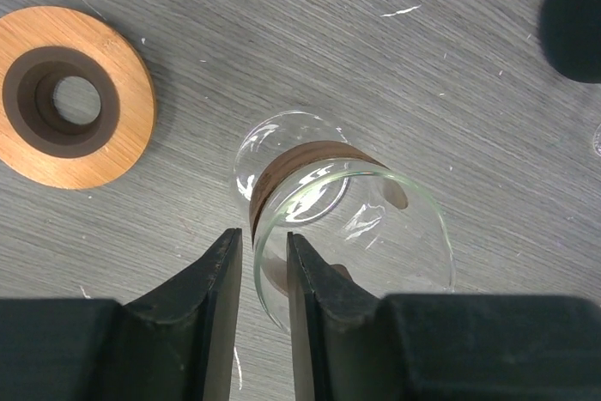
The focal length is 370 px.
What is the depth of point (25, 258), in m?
0.258
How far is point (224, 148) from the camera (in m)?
0.248
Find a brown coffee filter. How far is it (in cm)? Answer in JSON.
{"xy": [48, 44], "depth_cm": 19.6}
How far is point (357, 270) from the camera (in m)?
0.283
